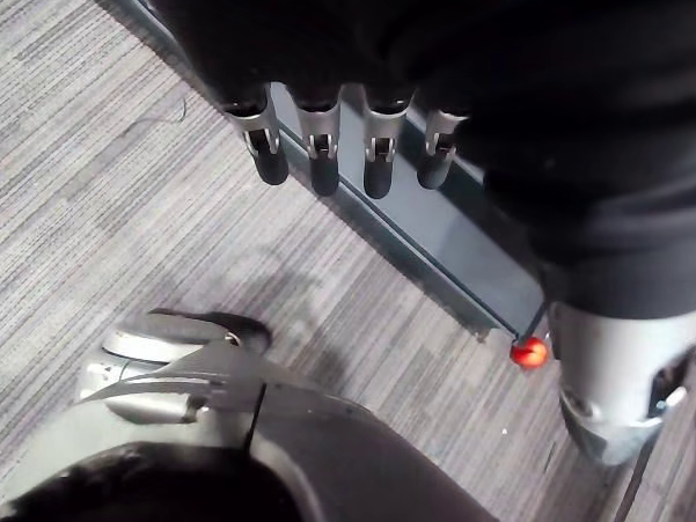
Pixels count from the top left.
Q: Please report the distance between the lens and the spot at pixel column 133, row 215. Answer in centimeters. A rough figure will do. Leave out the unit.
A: 55
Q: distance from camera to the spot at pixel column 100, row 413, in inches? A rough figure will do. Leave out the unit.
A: 5
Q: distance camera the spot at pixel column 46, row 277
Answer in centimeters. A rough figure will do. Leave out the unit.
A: 52
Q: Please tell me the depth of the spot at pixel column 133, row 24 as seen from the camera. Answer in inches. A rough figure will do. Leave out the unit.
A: 23
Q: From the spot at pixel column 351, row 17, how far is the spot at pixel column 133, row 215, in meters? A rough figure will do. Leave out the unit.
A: 0.59
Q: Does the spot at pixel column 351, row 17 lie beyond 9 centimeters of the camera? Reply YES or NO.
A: NO
